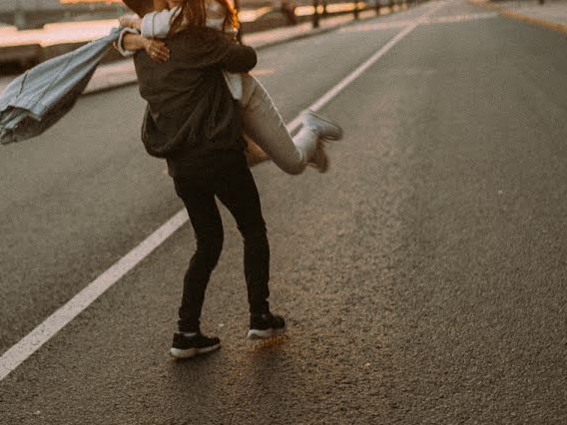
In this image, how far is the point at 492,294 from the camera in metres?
5.08

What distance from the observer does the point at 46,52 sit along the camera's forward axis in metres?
25.1

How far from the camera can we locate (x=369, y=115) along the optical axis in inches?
513

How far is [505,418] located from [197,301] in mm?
1449

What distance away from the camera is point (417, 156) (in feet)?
31.4

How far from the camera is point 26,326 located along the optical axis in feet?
16.1

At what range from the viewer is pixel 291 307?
5.02 metres

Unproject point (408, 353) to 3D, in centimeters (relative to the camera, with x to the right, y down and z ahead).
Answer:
(54, 60, 430)

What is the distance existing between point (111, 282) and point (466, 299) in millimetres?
1965

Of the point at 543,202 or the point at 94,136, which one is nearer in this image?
the point at 543,202

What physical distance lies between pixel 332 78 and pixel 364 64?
3668mm

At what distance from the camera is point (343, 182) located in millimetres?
8425

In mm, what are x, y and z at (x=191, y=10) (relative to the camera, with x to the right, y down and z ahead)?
(-355, -779, 3797)

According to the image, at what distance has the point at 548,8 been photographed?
162 ft

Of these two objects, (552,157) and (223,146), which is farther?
(552,157)

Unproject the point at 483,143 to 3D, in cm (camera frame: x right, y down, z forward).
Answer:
(202, -70, 1012)

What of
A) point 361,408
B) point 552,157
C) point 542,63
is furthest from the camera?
point 542,63

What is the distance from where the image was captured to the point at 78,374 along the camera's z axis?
421cm

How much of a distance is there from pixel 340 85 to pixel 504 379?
14339 millimetres

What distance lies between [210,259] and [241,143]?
0.58 m

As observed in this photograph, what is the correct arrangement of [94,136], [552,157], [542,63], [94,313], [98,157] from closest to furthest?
[94,313], [552,157], [98,157], [94,136], [542,63]

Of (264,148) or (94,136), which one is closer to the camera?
(264,148)

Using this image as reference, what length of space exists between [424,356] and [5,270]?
114 inches
